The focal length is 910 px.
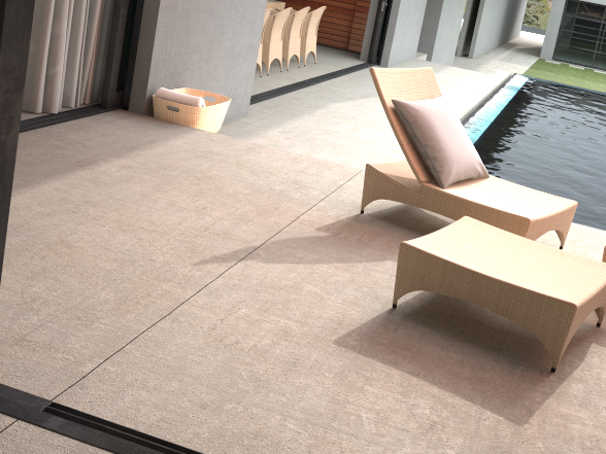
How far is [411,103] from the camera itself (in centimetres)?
504

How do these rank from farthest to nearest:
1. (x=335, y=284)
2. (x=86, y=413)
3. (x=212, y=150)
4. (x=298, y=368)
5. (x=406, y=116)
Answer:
(x=212, y=150) → (x=406, y=116) → (x=335, y=284) → (x=298, y=368) → (x=86, y=413)

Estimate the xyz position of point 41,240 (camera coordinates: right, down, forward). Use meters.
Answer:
(-1.12, 0.05, 3.98)

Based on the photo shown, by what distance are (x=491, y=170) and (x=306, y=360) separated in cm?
544

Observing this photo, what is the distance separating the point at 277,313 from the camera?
12.1 feet

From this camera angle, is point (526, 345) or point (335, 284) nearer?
point (526, 345)

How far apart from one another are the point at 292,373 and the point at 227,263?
99cm

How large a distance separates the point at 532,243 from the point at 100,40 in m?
3.66

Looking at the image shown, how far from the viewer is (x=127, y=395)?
2898mm

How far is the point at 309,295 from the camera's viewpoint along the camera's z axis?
3.91 meters

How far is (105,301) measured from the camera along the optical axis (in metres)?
3.52

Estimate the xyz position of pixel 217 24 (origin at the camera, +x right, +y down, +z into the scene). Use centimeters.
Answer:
(-71, -168, 744)

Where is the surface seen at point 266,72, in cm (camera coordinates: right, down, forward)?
(-46, -195, 1138)

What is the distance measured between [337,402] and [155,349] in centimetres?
65

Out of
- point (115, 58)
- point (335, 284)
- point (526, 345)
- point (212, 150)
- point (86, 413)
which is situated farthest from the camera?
point (115, 58)

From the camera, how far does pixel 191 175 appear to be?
5.33m

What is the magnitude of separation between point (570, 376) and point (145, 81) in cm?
401

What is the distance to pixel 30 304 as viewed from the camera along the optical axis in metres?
3.38

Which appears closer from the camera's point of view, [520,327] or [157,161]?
[520,327]

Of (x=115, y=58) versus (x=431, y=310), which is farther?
(x=115, y=58)

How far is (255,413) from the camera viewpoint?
293cm

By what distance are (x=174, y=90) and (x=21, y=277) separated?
3616mm

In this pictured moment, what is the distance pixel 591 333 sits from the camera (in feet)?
13.4
